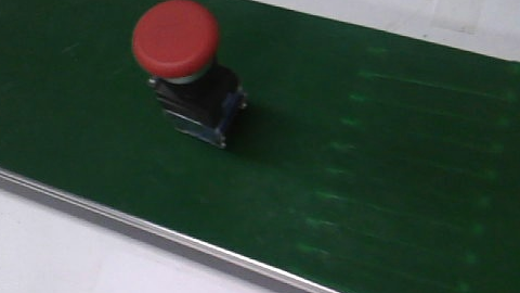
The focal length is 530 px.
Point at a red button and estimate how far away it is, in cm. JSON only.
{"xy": [177, 33], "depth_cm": 21.8}
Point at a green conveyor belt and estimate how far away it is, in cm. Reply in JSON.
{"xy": [408, 174], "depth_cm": 27.1}
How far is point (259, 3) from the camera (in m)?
0.317
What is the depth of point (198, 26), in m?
0.217
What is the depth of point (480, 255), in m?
0.252
